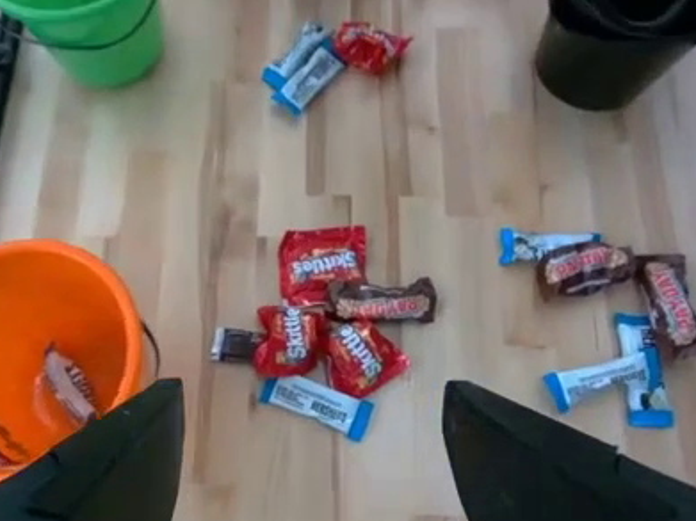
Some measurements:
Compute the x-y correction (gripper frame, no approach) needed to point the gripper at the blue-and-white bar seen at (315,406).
3.2 centimeters to the right / 18.7 centimeters down

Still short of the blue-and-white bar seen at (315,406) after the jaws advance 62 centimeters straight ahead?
Nope

